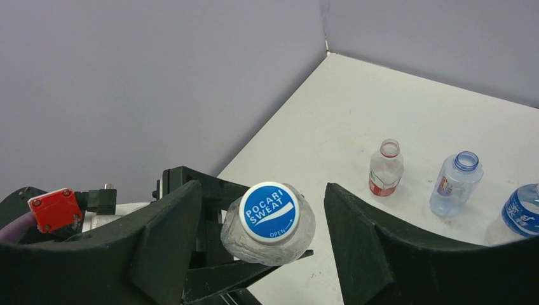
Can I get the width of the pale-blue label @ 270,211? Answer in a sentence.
A gripper closing on the pale-blue label @ 270,211 needs an opening of about 1.0 inches.
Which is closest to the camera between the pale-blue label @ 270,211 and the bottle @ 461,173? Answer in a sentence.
When the pale-blue label @ 270,211 and the bottle @ 461,173 are compared by distance to the camera, the closer is the pale-blue label.
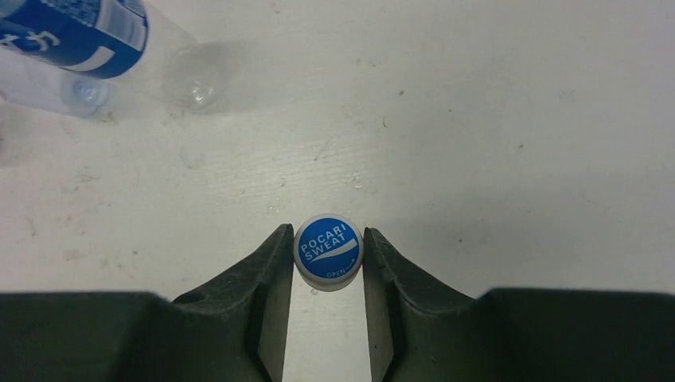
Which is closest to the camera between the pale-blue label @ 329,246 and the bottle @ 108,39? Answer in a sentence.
When the pale-blue label @ 329,246 and the bottle @ 108,39 are compared by distance to the camera, the closer is the pale-blue label.
